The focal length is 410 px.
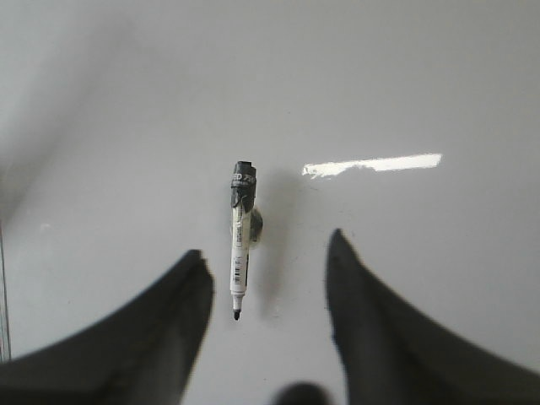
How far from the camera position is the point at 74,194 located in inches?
15.17

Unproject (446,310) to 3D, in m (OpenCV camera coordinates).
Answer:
(0.159, 0.115, 0.377)

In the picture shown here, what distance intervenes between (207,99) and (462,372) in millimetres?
345

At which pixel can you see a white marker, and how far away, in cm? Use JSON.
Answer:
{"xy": [240, 252], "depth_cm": 35.7}

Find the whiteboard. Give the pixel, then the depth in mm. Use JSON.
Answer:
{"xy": [404, 75], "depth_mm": 380}

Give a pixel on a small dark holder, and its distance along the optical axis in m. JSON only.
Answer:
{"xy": [256, 224], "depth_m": 0.368}

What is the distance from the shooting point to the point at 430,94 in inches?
14.95

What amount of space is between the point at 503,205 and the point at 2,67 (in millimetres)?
477

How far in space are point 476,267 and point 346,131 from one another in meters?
0.170

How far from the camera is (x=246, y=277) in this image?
368 mm

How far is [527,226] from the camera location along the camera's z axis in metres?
0.377

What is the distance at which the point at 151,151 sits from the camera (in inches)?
15.10

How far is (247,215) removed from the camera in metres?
0.356

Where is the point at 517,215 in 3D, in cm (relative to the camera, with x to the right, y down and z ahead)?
(22.3, 2.9, 37.7)

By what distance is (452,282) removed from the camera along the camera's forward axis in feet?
1.236

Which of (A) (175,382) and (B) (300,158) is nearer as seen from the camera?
(A) (175,382)

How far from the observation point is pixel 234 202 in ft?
1.157

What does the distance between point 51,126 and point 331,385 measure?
348mm
